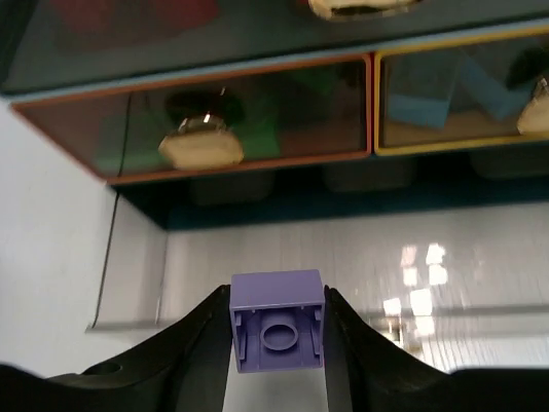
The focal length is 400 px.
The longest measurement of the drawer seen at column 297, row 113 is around 6 inches.
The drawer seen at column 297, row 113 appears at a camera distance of 7 inches.
